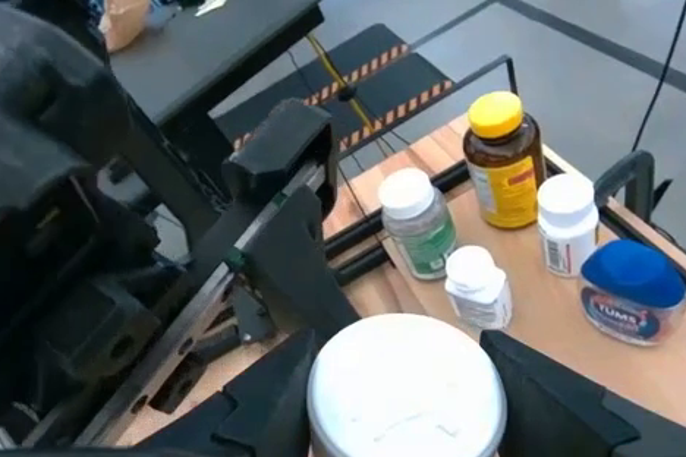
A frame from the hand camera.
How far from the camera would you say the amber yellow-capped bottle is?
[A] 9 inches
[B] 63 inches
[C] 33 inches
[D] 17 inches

D

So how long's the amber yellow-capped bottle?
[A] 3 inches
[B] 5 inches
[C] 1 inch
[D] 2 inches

B

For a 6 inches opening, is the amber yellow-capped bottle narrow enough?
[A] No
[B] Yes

B

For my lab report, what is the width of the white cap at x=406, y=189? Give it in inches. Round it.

2 inches

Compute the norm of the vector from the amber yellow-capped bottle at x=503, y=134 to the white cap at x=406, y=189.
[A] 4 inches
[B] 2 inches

A

